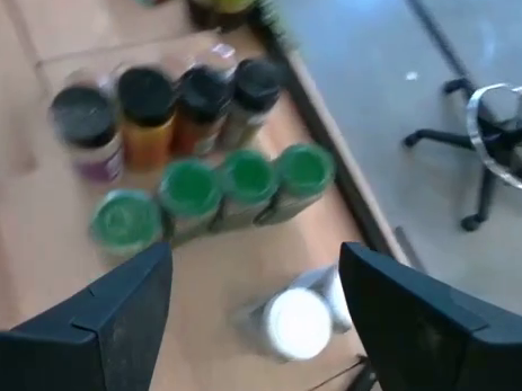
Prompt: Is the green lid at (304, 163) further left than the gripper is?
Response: no

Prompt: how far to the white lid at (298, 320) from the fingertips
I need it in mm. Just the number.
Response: 157

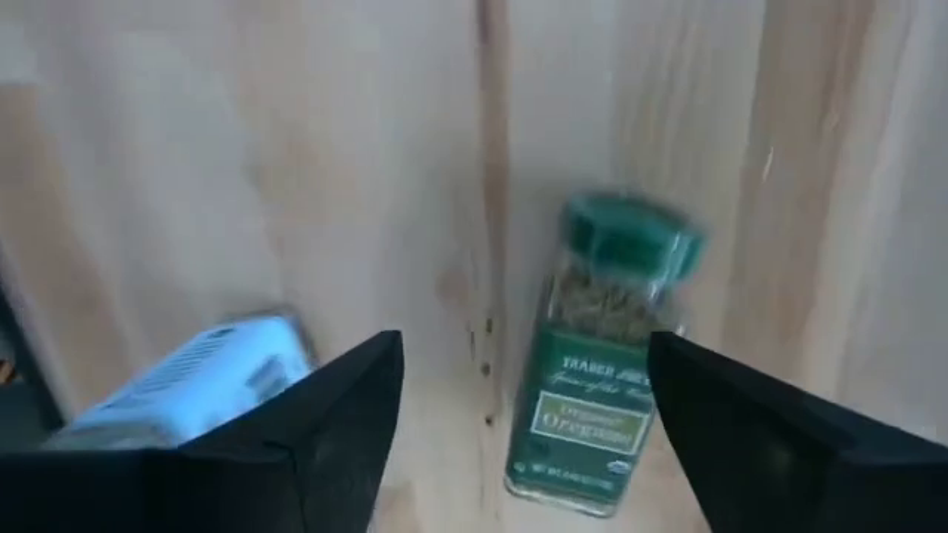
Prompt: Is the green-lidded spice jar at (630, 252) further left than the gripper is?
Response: no

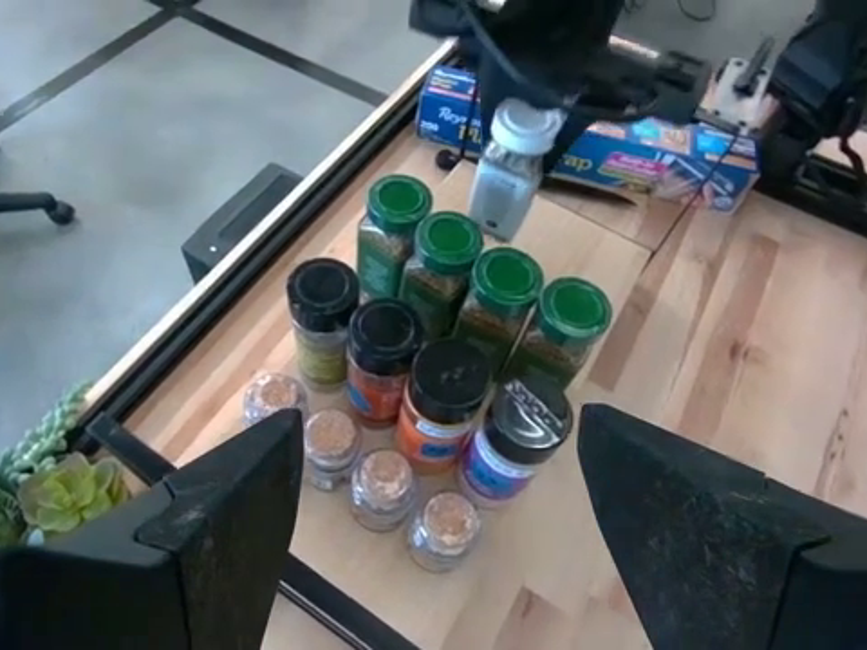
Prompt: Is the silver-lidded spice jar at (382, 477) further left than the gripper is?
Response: yes

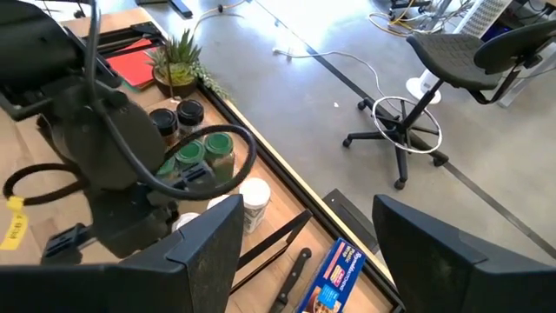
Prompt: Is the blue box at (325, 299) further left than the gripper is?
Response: no

